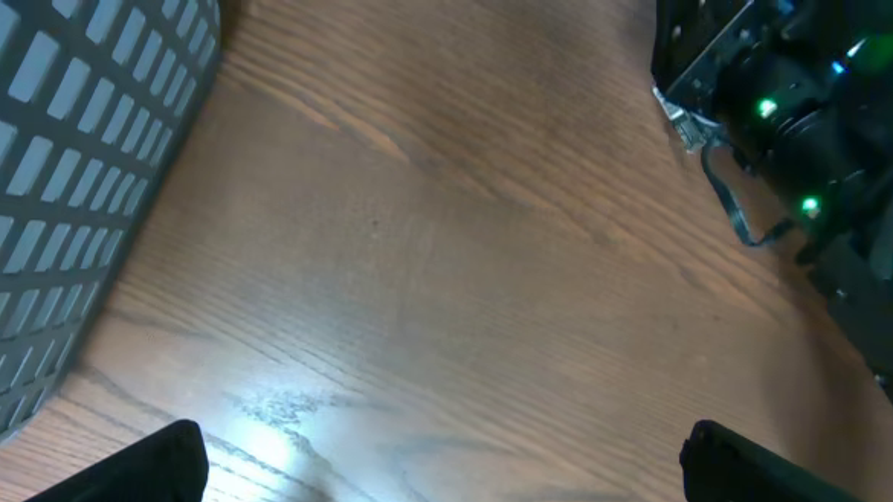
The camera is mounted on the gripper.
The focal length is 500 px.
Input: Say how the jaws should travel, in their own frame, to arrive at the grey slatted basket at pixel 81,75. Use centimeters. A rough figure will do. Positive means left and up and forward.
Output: (16, 6, 16)
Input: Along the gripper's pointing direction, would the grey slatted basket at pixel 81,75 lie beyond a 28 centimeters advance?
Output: No.
